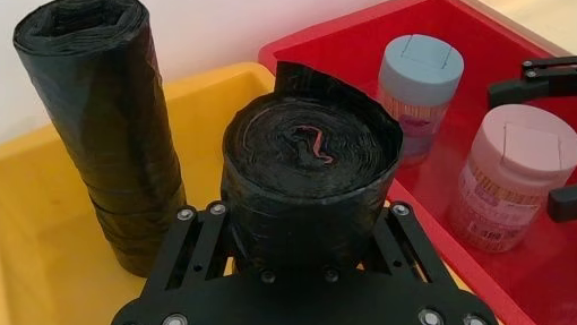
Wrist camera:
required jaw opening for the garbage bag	47mm
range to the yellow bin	226mm
